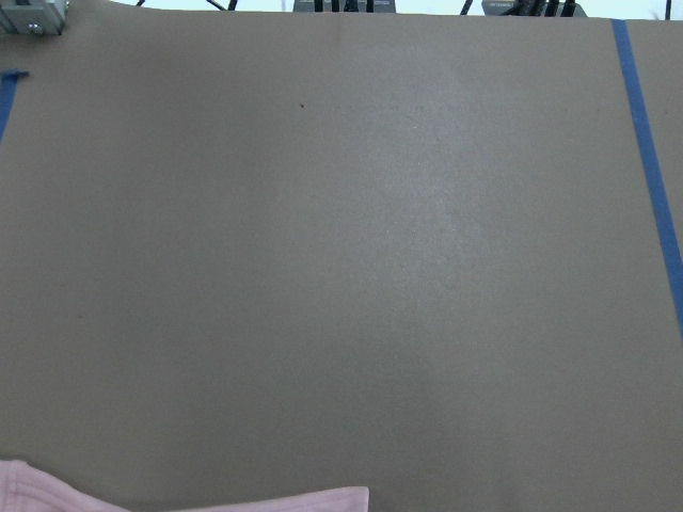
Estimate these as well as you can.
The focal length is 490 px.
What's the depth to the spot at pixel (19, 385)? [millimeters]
about 247 millimeters
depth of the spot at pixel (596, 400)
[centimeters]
about 25.1 centimeters
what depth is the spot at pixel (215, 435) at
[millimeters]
about 241 millimeters
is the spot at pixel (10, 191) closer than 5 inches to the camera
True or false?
false
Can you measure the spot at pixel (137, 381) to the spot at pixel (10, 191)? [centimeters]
about 14.0 centimeters
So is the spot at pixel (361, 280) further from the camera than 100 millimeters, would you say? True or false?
true
